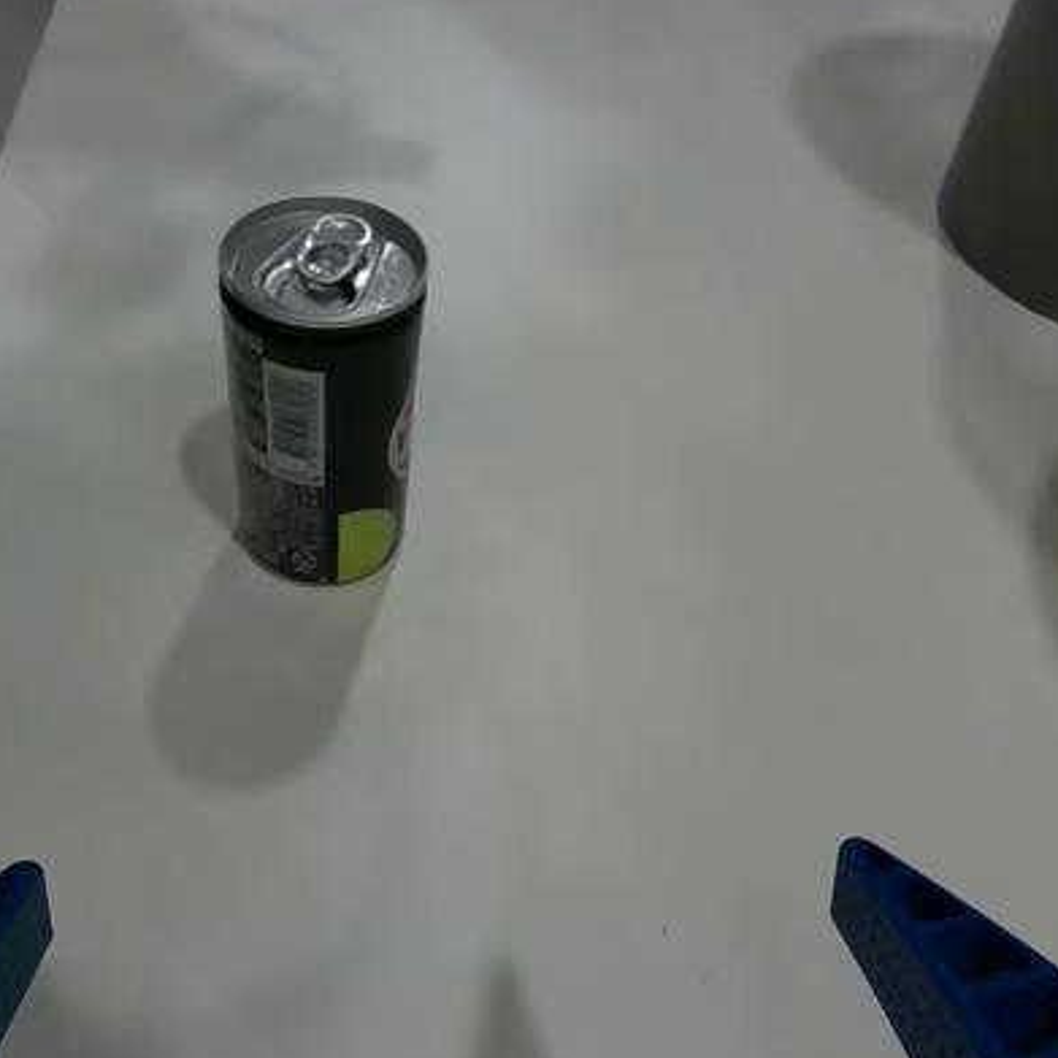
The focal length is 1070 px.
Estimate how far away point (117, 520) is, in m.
0.332
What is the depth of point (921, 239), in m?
0.481
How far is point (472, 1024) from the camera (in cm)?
24.9
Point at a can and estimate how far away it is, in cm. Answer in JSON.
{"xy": [323, 323], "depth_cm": 24.8}
